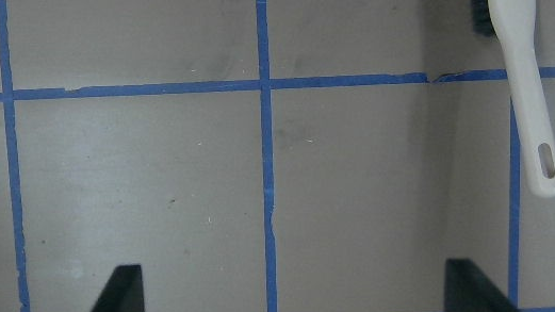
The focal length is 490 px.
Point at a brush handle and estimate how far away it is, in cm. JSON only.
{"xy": [539, 151], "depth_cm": 39.7}
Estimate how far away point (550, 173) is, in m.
0.395
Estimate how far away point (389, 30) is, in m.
0.464
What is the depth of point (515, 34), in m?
0.415
